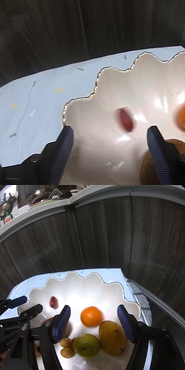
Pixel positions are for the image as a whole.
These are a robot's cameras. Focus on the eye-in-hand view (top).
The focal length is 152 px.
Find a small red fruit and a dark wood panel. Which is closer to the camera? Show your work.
Small red fruit: pixel (126, 119), depth: about 20.2 cm
Dark wood panel: pixel (112, 8), depth: about 41.0 cm
Comparison: 20.2 < 41.0
Answer: small red fruit
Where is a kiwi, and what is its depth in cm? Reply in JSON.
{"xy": [148, 168], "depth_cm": 12.8}
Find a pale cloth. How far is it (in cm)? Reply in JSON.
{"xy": [13, 119], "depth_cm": 22.5}
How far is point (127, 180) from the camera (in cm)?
15.7
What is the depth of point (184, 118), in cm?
18.0
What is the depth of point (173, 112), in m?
0.212
